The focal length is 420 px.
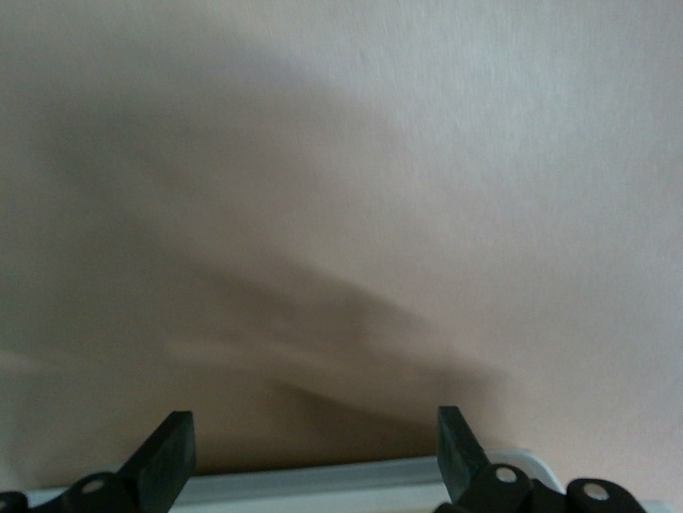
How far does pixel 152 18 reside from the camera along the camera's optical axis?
0.446 feet

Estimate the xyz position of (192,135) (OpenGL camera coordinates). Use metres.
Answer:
(-0.056, 0.046, -0.152)

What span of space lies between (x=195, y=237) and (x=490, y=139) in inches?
4.82

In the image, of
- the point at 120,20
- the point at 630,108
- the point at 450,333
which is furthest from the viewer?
the point at 450,333

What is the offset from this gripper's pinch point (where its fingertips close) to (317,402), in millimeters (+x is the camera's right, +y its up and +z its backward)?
(-3, -7, -40)

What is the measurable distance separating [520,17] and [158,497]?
0.636 feet

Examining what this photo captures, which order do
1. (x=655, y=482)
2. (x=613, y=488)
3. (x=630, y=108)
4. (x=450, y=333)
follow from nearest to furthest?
(x=613, y=488), (x=630, y=108), (x=450, y=333), (x=655, y=482)

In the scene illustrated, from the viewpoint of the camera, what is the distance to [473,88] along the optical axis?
0.493 ft

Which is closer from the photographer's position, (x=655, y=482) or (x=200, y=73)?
(x=200, y=73)

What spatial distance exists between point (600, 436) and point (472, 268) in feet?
0.43

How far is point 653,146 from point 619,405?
134 mm

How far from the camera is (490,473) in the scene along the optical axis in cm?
10.5

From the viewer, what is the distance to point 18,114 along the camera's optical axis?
0.478ft

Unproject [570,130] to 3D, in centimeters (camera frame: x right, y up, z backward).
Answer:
(8.7, 5.0, -15.8)

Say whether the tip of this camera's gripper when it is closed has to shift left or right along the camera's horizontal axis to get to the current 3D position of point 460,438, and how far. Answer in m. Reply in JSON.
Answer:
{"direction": "right", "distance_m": 0.045}

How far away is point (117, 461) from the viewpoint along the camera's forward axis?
213mm

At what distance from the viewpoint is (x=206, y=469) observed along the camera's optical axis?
21.9 cm

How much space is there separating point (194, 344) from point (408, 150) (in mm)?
126

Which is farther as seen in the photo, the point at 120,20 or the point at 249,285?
the point at 249,285

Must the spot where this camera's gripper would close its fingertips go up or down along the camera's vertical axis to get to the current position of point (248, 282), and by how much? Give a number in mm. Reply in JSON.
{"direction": "up", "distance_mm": 53}

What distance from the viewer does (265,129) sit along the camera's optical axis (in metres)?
0.15

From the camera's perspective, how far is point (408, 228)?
0.560 ft

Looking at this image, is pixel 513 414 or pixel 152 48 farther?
pixel 513 414

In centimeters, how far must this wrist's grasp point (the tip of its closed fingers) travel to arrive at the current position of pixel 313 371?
3.4

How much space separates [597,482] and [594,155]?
4.78 inches

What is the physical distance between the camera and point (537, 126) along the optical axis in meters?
0.16

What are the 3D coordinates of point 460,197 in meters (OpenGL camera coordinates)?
(0.047, 0.026, -0.167)
